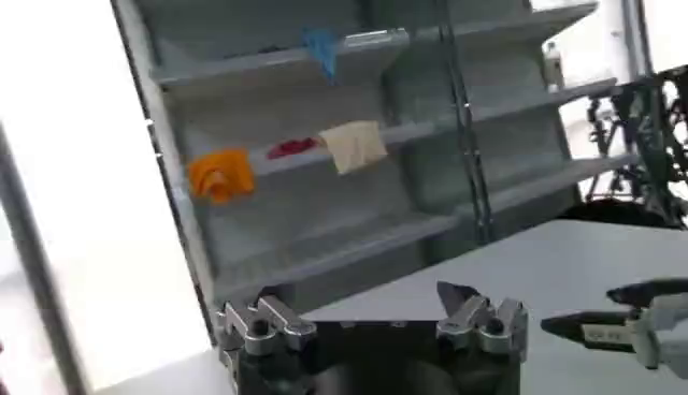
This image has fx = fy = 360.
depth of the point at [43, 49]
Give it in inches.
about 57.1 inches
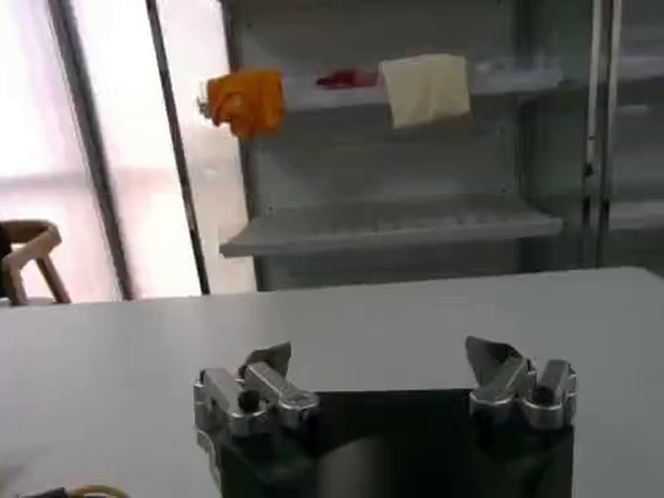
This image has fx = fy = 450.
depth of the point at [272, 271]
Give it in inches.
about 63.8 inches
